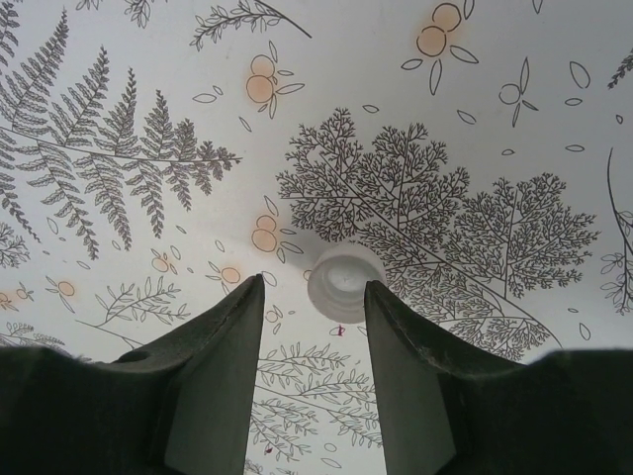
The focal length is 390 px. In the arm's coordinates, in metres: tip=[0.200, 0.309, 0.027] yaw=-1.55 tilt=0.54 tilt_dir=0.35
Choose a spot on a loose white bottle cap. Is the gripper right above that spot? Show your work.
Loose white bottle cap: pixel (345, 283)
Spot straight below the gripper: (320, 271)
Error right in the picture ≈ 0.011 m
Error up in the picture ≈ -0.004 m
Picture right, in the arm's axes = (cos(yaw), sin(yaw)) = (cos(-1.55), sin(-1.55)) = (0.021, -1.000)
Picture up, in the arm's axes = (-sin(yaw), cos(yaw)) = (1.000, 0.021)
Move = error right · picture right + error up · picture up = 0.011 · (0.021, -1.000) + (-0.004) · (1.000, 0.021) = (-0.004, -0.011) m
Goal = tip + move = (0.200, 0.309) + (-0.004, -0.011) = (0.196, 0.298) m
Distance to move = √((-0.004)² + (-0.011)²) = 0.012 m
Lined up (within 0.02 m)? 0.012 < 0.02, so yes
